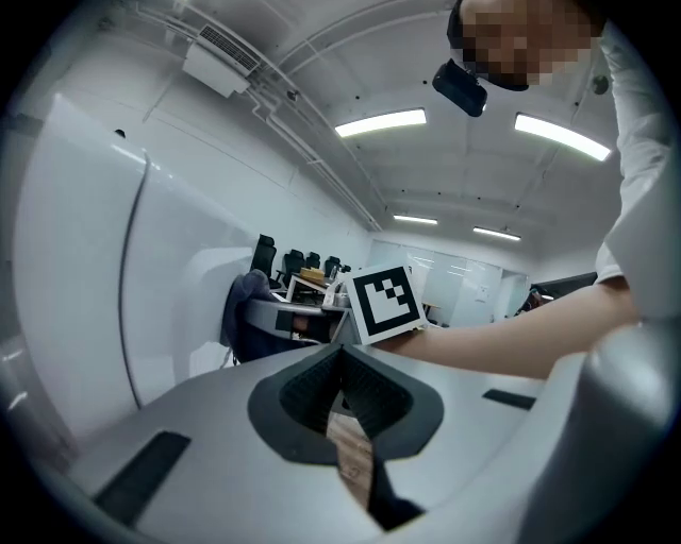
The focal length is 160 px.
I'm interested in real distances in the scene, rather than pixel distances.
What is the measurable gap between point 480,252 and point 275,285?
5475mm

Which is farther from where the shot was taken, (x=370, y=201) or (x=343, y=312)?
(x=370, y=201)

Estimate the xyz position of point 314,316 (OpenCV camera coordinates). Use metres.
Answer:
(-0.024, 0.045, 0.148)

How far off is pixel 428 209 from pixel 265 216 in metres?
4.695

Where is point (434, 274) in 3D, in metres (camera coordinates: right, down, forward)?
(2.910, 0.183, 4.542)

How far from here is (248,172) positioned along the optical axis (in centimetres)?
220.0

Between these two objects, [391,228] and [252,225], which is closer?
[252,225]

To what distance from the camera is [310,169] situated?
3.158m

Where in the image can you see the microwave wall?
[76, 266]

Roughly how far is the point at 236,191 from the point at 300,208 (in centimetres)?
136.0

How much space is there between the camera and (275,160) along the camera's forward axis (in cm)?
249.1

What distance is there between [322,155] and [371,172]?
5.118 feet

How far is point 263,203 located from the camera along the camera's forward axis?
257.4 centimetres

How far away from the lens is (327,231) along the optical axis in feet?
13.394

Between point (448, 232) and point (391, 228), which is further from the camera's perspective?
point (391, 228)

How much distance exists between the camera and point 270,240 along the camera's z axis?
2693 mm

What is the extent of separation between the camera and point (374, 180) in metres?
4.297

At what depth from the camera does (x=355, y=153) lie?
11.071ft

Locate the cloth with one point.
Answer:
(235, 304)
